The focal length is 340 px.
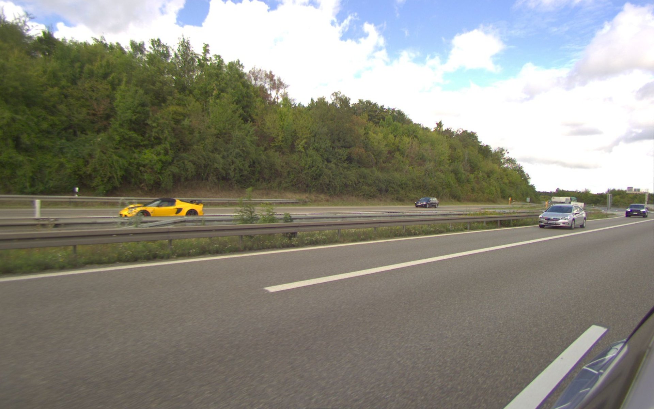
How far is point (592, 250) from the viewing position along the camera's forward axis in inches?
416

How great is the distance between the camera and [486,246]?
443 inches

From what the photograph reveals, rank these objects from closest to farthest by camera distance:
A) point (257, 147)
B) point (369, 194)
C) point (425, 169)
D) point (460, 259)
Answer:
point (460, 259) < point (257, 147) < point (369, 194) < point (425, 169)

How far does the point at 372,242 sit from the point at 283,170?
3001cm

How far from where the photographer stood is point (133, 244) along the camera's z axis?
8238 millimetres

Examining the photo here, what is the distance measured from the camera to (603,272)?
7.25 meters

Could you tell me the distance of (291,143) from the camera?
155ft

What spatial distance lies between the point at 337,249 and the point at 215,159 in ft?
89.6

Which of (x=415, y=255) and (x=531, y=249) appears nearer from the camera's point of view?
(x=415, y=255)

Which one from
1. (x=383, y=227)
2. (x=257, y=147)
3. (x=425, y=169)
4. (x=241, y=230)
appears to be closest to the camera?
(x=241, y=230)

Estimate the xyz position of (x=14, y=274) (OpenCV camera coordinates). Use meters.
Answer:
(-5.90, 1.37, 6.48)

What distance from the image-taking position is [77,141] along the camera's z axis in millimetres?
25443

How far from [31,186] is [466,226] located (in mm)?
28411

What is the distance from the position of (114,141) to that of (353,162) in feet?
106

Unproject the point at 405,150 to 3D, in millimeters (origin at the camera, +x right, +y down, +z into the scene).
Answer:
(17906, -10477, 72774)

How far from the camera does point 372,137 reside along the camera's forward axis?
6624cm

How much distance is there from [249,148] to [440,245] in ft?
94.0

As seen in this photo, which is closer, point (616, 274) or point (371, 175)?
point (616, 274)

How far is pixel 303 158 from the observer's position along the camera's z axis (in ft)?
150

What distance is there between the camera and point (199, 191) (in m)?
32.3

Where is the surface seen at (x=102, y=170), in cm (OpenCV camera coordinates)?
(-1656, -218, 2542)

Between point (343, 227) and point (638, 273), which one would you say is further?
point (343, 227)

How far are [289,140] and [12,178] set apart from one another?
2810 centimetres
